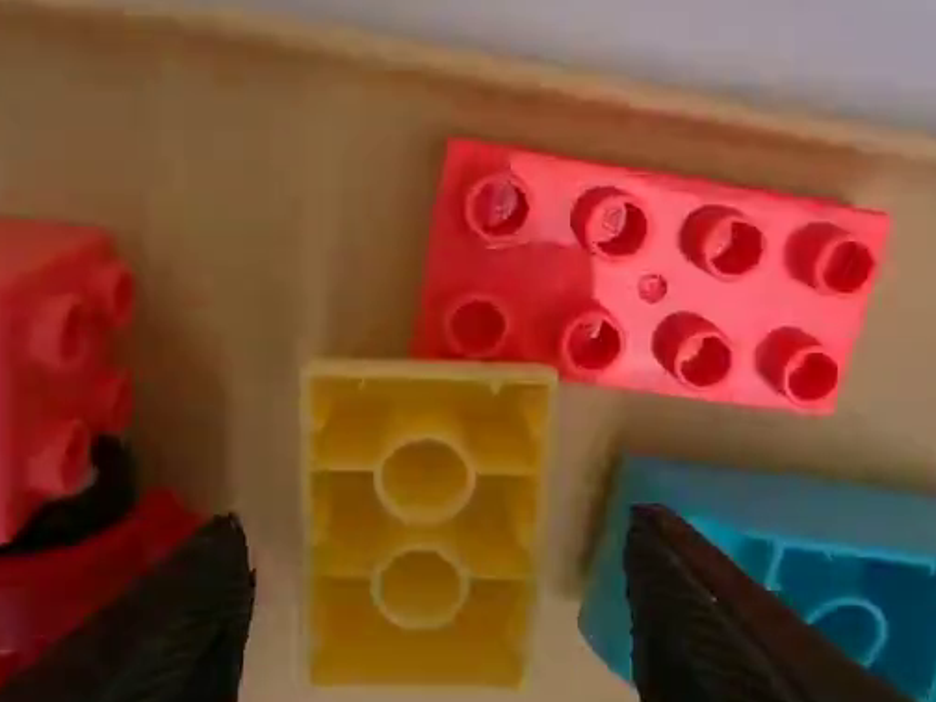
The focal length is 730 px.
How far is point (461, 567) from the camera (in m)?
0.096
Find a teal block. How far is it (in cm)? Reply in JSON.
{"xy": [812, 565], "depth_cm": 10.3}
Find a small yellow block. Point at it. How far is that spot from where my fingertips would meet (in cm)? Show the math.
Where the fingertips would meet: at (441, 548), depth ≈ 9.5 cm
Small yellow block: at (424, 528), depth ≈ 9.8 cm
Forward = object depth − fingertip depth = 9.8 − 9.5 = 0.3 cm
Right of the fingertips ≈ -0.2 cm
Down from the fingertips ≈ -0.2 cm
Total distance = √(forward² + right² + down²) = √(0.3² + (-0.2)² + (-0.2)²) = 0.4 cm
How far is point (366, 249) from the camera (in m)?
0.110
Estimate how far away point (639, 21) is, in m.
0.105
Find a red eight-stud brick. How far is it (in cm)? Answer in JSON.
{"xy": [649, 272], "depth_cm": 10.3}
